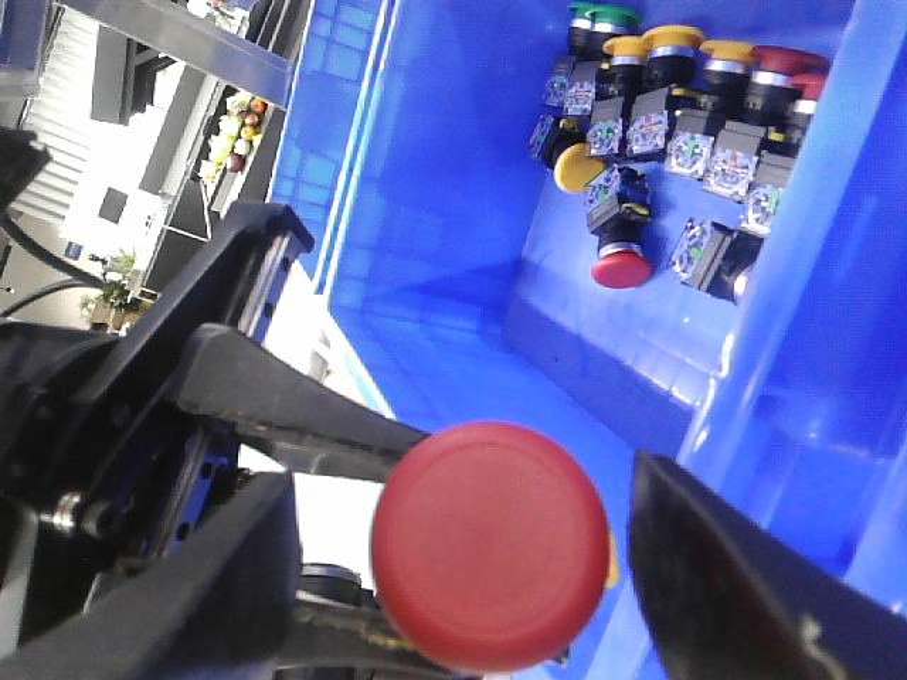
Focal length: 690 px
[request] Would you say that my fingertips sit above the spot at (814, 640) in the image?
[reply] Yes.
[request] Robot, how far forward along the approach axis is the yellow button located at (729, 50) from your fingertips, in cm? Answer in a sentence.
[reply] In the pointing direction, the distance still to close between the jaws and the yellow button located at (729, 50) is 28.9 cm.
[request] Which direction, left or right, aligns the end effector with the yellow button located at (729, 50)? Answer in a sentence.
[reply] Horizontally, the yellow button located at (729, 50) is offset from the gripper to the right.
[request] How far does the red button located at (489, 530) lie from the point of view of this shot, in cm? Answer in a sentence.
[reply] The camera is separated from the red button located at (489, 530) by 10.6 cm.
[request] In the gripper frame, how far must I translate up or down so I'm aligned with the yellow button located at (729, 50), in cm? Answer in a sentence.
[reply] In the gripper's frame, the yellow button located at (729, 50) sits relative to its pointing line, up or down, at 7.7 cm up.
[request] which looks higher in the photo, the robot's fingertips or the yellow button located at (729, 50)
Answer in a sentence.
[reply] The yellow button located at (729, 50) is higher in the photo.
